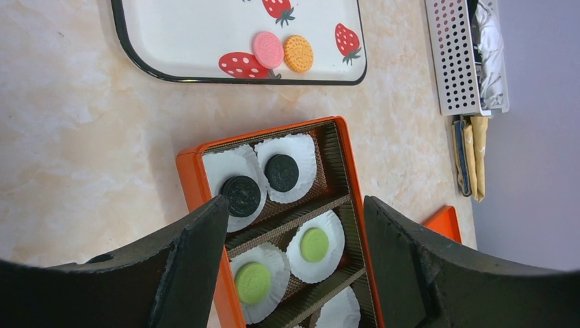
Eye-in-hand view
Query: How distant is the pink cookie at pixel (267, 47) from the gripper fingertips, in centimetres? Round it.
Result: About 28 cm
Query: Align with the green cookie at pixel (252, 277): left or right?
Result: Left
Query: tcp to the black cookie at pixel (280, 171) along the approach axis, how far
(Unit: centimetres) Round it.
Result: About 15 cm
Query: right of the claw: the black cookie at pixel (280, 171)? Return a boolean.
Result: False
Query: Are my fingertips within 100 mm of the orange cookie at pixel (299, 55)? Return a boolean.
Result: False
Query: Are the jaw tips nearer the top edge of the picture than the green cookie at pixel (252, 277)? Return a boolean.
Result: True
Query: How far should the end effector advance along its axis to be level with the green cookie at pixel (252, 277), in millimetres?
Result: About 35 mm
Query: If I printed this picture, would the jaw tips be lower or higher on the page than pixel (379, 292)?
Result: Higher
